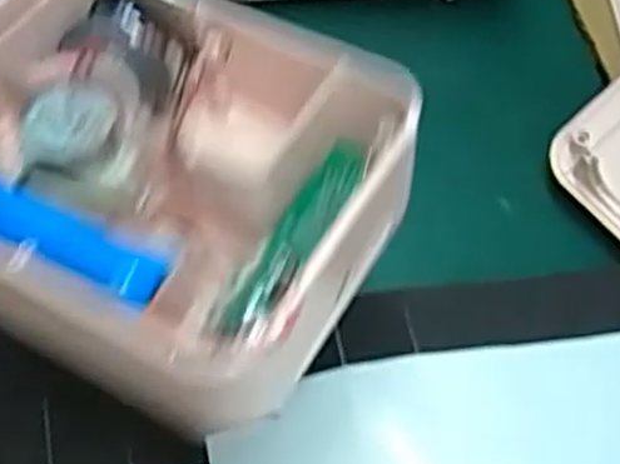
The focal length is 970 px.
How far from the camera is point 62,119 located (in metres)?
0.259

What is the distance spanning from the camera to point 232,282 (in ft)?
0.803

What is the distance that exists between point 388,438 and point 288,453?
32mm

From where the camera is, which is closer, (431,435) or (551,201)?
(431,435)

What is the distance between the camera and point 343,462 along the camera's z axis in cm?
31.1

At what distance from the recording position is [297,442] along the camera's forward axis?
31.3 cm

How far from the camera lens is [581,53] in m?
0.388

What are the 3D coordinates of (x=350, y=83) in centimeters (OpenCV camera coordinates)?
(1.1, -4.0, 25.9)

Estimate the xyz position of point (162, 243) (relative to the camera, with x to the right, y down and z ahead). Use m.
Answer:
(-0.037, 0.003, 0.248)

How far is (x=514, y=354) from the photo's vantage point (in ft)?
1.065

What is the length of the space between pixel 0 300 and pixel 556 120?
8.71 inches

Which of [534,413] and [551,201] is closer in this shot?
[534,413]

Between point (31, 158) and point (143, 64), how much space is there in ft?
0.132

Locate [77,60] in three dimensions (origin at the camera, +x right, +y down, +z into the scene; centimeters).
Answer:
(-6.3, -4.7, 26.6)

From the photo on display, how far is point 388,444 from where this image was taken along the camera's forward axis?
31.1cm

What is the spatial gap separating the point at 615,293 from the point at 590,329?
0.019 m

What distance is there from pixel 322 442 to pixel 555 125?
15.0 cm

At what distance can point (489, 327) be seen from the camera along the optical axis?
328 mm

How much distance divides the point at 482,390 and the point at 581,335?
0.140 feet

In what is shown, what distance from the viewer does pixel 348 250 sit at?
9.90 inches
